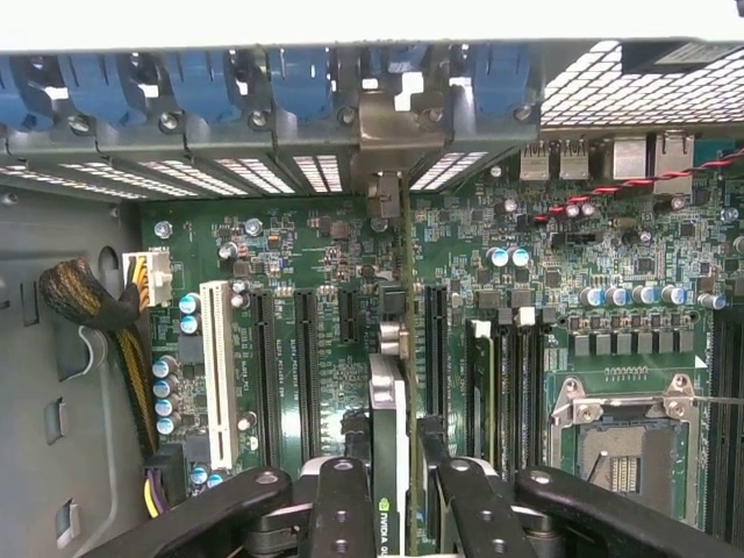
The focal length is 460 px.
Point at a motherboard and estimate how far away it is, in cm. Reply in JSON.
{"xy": [562, 328], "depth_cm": 22.3}
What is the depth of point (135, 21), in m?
0.06
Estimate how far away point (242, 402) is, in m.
0.22
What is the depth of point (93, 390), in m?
0.18
